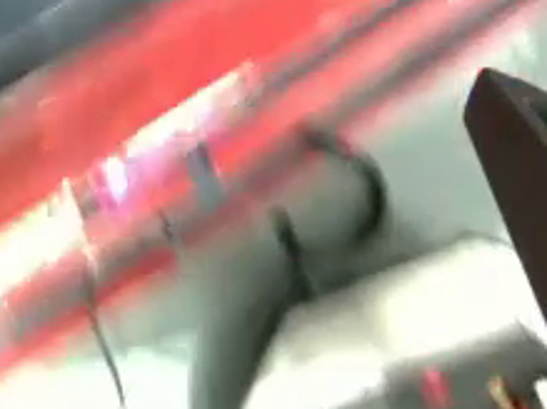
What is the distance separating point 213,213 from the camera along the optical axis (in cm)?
100.5

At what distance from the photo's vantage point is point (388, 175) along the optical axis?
115.3cm

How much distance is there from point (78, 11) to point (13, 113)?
28 millimetres

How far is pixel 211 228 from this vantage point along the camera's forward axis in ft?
3.308

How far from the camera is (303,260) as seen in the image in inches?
43.29

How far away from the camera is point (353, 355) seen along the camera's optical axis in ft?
3.014

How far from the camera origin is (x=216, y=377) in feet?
3.509

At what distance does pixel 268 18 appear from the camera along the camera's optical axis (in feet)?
0.700

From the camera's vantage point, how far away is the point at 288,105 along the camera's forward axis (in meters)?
0.628

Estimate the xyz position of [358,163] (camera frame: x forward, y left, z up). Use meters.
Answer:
(1.137, -0.107, 0.054)

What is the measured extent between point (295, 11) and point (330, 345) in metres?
0.742

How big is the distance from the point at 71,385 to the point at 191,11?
898 millimetres

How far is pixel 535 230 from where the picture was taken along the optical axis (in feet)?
0.404

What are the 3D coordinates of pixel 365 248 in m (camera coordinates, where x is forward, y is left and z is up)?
(1.139, -0.115, -0.058)

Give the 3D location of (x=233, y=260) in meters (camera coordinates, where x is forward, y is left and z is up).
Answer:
(1.076, 0.055, -0.074)

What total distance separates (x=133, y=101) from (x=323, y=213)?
926 millimetres
